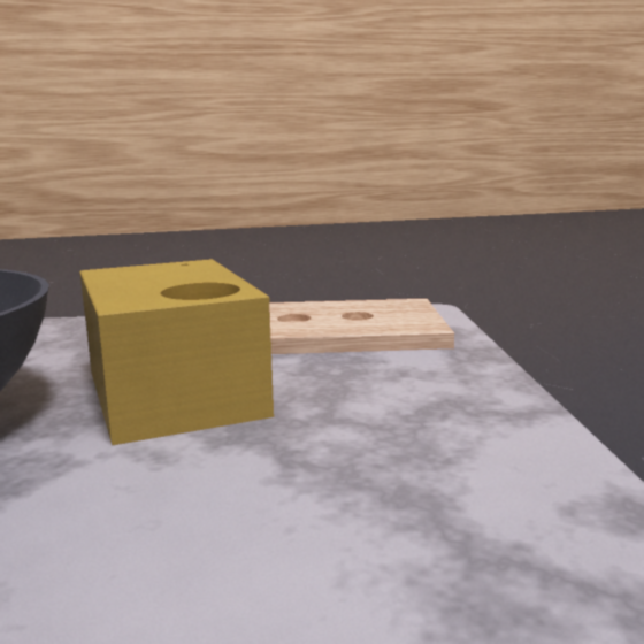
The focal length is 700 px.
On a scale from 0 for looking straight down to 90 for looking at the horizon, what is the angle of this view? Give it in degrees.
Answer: 75 deg.
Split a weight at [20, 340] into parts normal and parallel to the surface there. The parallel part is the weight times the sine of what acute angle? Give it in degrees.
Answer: 67 deg.
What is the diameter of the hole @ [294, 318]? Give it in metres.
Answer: 0.02 metres.
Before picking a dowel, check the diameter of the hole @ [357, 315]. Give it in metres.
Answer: 0.02 metres.
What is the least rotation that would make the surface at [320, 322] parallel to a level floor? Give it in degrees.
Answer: 0 deg.
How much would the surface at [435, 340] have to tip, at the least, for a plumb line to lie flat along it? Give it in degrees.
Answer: 0 deg.
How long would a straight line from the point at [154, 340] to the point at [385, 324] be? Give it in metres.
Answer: 0.16 metres.
